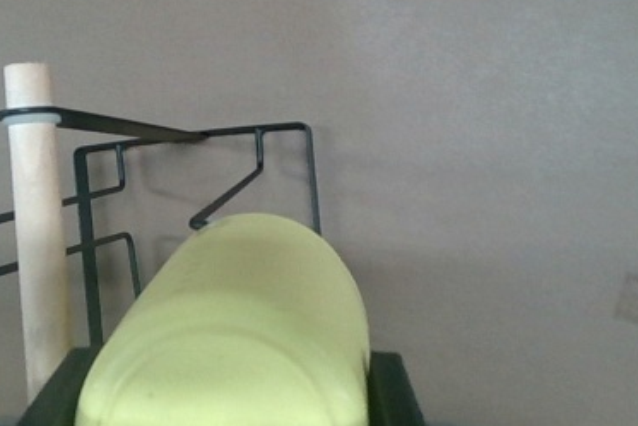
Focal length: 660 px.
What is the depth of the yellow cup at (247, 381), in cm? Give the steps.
True size ~ 5.4 cm
Edges: (84, 381), (365, 381)
Apparent size = 365 - 84 = 281 px
Depth = focal length * true size / apparent size = 660 * 5.4 / 281 = 12.7 cm
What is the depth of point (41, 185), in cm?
18.1
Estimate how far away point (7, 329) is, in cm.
37.5
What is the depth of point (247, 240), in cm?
18.1
